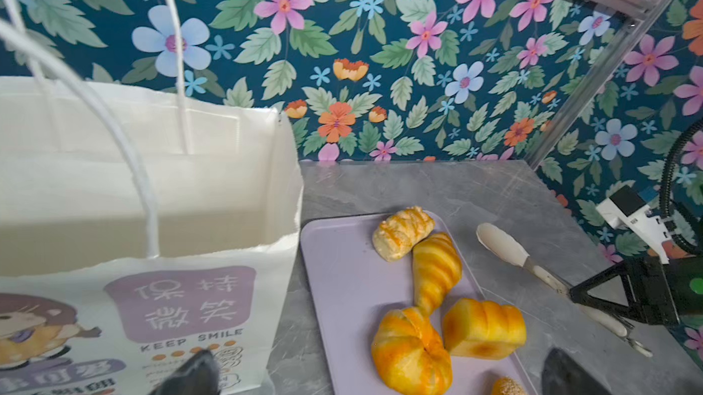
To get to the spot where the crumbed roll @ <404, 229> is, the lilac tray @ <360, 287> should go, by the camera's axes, 6.6 cm right, 7.3 cm up and 4.5 cm forward.
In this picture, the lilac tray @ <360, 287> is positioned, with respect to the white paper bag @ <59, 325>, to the right.
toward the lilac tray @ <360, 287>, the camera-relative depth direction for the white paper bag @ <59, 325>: farther
